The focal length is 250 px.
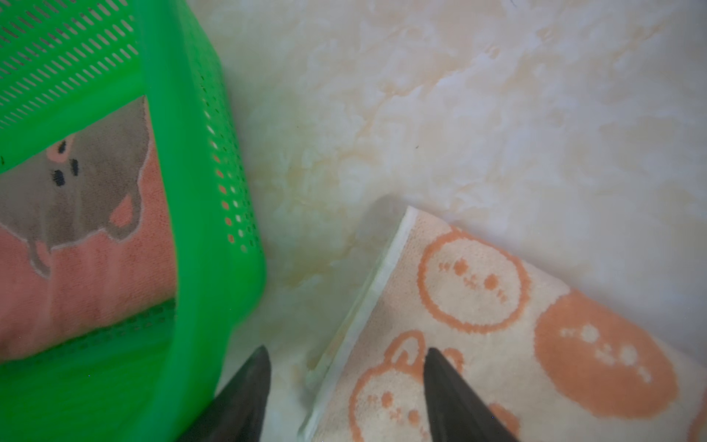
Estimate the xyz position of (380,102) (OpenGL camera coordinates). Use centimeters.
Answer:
(2.3, 7.1, -16.0)

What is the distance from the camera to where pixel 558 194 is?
5.24 inches

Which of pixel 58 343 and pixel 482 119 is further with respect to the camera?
pixel 58 343

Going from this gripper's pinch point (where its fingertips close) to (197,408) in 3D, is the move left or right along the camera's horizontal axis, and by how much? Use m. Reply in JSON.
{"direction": "left", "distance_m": 0.037}

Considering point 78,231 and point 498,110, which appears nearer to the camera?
point 498,110

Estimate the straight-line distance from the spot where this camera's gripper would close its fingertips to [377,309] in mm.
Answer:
56

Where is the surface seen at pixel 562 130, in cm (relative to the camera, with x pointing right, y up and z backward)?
(12.0, 4.6, -13.6)

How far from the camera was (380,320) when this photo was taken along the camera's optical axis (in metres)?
0.145

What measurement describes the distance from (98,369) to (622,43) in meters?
0.358

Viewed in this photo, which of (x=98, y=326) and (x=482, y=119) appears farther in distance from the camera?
(x=98, y=326)

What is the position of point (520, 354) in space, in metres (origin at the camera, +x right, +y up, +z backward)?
(0.091, -0.065, -0.128)

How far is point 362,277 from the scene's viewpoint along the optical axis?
0.151 metres

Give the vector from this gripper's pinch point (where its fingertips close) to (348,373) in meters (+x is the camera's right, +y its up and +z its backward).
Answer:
(0.003, -0.033, -0.052)

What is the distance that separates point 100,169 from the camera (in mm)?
171

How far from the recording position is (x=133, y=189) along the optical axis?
0.166 m

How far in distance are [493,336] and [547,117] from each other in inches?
4.60

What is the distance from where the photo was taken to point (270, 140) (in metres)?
0.175

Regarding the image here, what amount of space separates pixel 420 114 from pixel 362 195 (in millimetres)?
59

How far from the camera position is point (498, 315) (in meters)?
0.131

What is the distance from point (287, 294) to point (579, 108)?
7.73 inches

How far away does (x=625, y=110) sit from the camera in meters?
0.131

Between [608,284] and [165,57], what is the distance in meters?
0.208

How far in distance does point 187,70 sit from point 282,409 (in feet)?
0.562

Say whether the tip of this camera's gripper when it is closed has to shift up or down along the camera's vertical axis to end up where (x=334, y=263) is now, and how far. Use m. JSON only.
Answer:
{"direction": "up", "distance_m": 0.025}

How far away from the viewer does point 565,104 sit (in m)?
0.137
